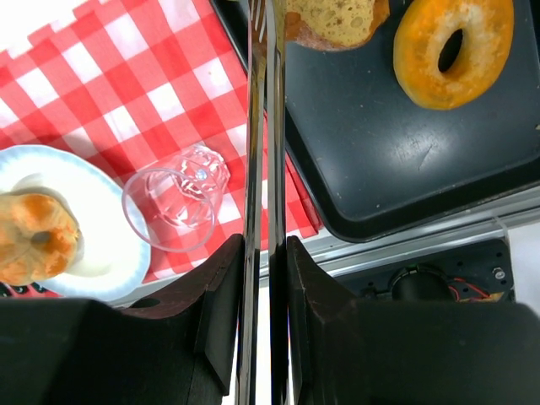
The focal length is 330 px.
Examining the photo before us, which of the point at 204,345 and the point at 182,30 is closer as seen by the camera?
the point at 204,345

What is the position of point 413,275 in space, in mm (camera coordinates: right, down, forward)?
(153, 85, 372)

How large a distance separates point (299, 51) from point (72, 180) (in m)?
0.279

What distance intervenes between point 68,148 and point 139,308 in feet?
1.183

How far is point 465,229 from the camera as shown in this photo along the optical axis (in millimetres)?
366

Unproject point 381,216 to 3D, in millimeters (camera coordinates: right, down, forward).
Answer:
(113, 18, 359)

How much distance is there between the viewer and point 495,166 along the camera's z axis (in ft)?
1.052

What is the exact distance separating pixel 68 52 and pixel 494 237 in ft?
1.546

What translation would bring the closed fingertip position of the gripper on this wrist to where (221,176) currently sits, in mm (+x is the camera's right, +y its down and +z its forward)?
(-53, -43, 199)

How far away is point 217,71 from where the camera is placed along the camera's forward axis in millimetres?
303

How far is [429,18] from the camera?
24.2cm

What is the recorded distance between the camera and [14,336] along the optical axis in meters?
0.032

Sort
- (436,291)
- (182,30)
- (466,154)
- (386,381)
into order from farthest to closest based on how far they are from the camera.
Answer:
1. (436,291)
2. (466,154)
3. (182,30)
4. (386,381)

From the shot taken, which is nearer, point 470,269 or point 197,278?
point 197,278

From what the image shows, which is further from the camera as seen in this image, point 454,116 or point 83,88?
point 83,88

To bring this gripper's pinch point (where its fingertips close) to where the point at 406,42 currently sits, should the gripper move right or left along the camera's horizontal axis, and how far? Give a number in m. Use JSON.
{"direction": "right", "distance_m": 0.105}

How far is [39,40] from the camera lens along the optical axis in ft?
1.021

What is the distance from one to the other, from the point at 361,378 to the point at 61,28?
0.385 m

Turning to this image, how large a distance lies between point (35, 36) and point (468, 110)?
1.352 ft

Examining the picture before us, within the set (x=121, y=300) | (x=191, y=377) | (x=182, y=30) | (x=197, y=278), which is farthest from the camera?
(x=121, y=300)

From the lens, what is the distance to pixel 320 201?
1.151 feet

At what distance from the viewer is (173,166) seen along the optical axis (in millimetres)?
355

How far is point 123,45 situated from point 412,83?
0.846ft

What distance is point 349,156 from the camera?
33.5cm

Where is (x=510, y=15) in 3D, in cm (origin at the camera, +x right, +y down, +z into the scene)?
(16.8, -13.3, 23.6)

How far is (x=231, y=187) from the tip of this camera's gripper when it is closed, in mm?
223

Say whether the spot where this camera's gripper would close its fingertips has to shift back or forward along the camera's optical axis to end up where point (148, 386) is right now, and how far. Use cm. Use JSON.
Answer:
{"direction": "back", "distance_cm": 9.6}
